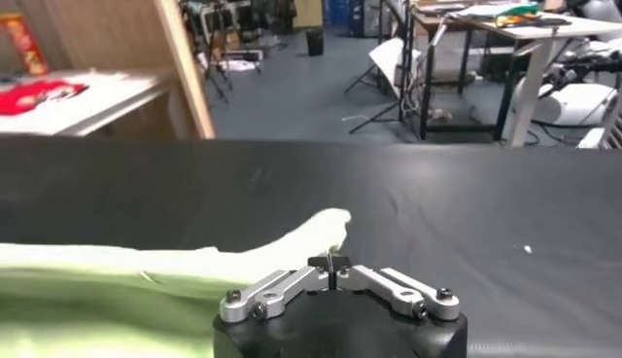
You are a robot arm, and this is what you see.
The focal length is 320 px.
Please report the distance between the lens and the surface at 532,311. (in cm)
Estimated at 25.5 centimetres.
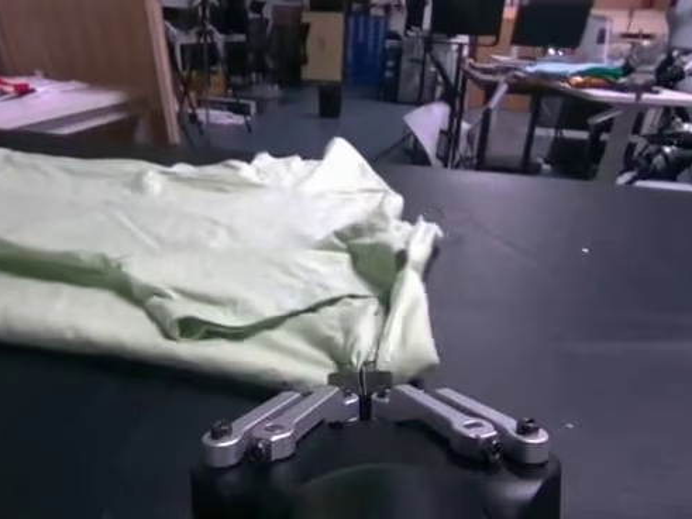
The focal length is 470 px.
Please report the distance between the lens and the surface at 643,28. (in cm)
Estimated at 570.0 centimetres.
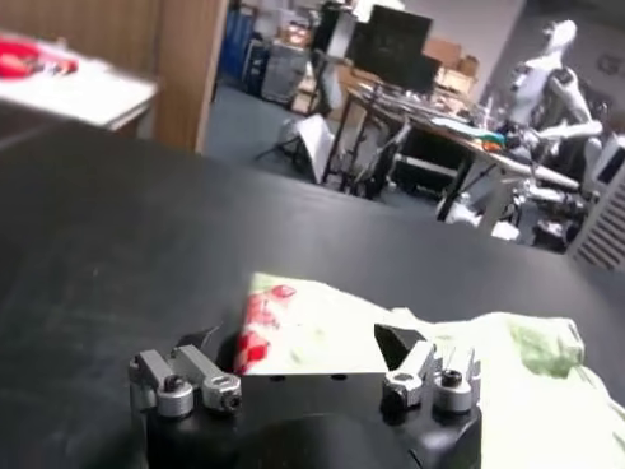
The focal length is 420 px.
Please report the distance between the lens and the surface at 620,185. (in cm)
Estimated at 147.1 centimetres.
